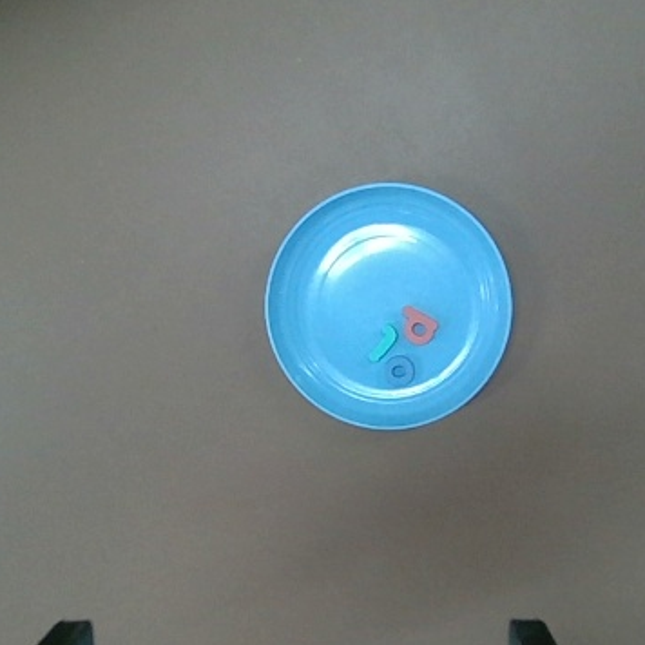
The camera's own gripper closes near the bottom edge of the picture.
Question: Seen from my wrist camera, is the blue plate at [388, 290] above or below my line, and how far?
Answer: In the gripper frame, the vertical correction needed to align with the blue plate is 0.091 m up.

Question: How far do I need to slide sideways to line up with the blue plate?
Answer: Taken left-right from the claw, the blue plate is located 0.043 m right.

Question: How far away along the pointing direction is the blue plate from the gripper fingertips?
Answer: The approach-axis offset between the TCP and the blue plate is 0.423 m.

